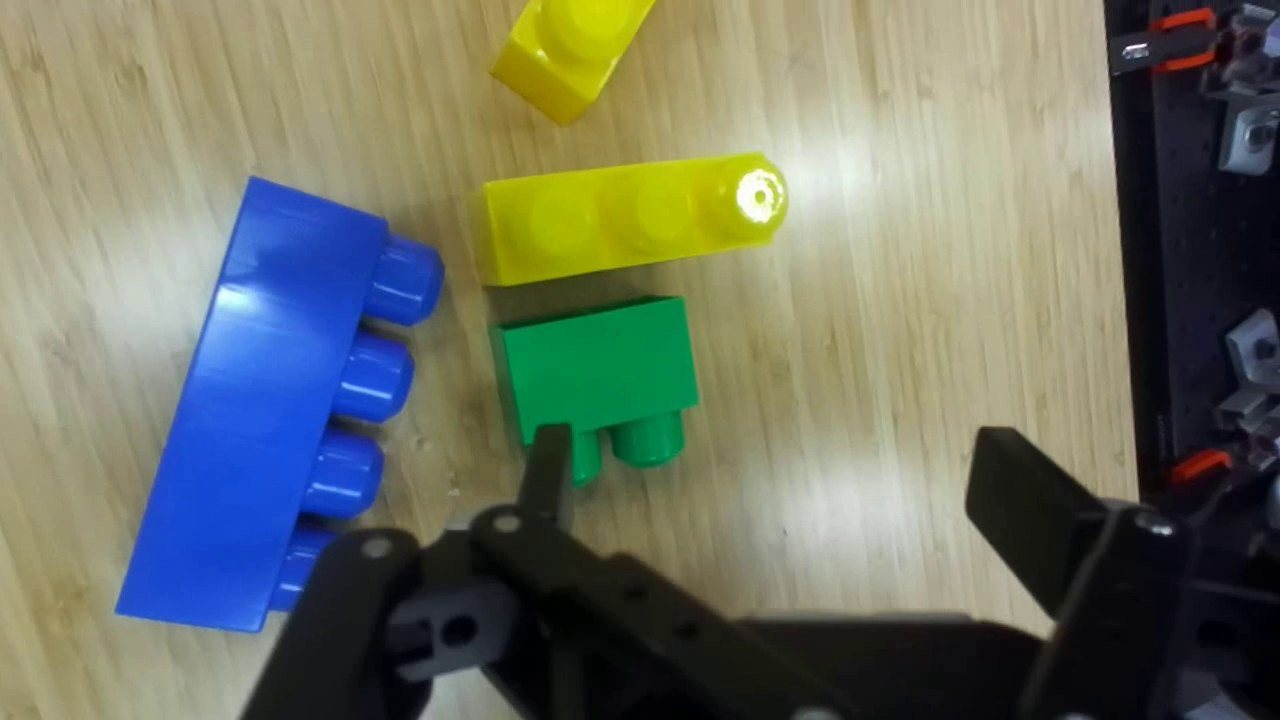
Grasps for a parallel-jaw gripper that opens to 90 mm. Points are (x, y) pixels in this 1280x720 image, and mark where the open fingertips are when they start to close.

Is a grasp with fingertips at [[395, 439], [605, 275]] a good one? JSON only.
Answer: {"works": false, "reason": "slips"}

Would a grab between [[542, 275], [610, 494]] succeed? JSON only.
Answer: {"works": false, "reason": "blocked"}

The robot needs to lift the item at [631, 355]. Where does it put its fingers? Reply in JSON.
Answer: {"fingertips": [[479, 438], [686, 295]]}

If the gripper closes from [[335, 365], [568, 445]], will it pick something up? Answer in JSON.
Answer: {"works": false, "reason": "finger_hits_object"}

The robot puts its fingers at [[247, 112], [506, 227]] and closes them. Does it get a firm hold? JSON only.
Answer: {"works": false, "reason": "slips"}

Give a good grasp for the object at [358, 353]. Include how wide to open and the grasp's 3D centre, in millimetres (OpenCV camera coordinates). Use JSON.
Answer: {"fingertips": [[157, 372], [426, 438]], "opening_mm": 80, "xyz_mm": [-108, 14, 233]}

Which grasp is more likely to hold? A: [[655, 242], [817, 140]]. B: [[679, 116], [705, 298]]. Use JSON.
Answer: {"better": "B", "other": "finger_hits_object"}

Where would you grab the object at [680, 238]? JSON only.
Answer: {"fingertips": [[614, 134], [636, 298]]}

